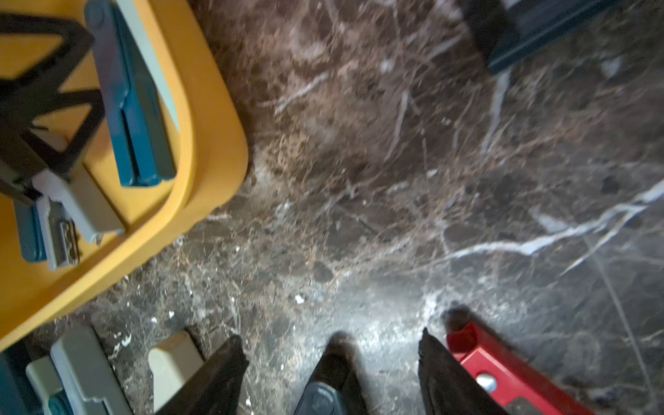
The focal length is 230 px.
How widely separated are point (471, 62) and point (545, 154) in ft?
0.210

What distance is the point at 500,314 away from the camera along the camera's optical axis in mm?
144

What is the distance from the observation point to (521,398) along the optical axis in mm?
127

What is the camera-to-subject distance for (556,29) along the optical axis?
0.375 feet

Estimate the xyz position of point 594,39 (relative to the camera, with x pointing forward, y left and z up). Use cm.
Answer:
(11.8, -13.5, 8.2)

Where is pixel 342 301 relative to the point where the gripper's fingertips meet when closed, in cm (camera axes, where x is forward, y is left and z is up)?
(8.2, -1.0, -1.2)

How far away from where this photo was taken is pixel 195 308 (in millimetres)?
227

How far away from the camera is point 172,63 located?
0.378 ft

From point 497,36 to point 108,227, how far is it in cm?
32.9

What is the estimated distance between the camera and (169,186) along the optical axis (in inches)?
8.52

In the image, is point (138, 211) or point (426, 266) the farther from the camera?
point (138, 211)

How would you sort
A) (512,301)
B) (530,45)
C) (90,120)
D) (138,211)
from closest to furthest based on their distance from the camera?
1. (530,45)
2. (512,301)
3. (90,120)
4. (138,211)

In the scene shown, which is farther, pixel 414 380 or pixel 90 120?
pixel 90 120

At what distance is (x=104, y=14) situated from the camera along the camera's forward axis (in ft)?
0.602

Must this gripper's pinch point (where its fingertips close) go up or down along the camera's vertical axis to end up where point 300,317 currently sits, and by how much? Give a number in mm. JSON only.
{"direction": "down", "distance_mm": 29}

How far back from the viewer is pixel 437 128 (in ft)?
0.475

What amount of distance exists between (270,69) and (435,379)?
7.86 inches

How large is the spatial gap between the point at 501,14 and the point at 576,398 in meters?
0.198

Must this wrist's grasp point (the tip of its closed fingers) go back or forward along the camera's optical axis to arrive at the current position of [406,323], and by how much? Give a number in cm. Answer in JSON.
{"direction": "forward", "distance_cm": 6.8}

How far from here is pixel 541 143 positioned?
0.424 ft

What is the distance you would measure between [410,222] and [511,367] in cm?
9.0

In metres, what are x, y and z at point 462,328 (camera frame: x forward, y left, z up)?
(0.152, -0.087, -0.070)

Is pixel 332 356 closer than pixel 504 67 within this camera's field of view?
No

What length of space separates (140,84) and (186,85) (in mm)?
118

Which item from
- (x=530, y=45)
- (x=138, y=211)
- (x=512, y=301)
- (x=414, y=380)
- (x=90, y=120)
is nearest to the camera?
(x=530, y=45)

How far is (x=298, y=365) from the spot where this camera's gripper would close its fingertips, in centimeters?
12.4

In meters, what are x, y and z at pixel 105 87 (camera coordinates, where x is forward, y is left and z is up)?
(0.191, 0.184, 0.096)
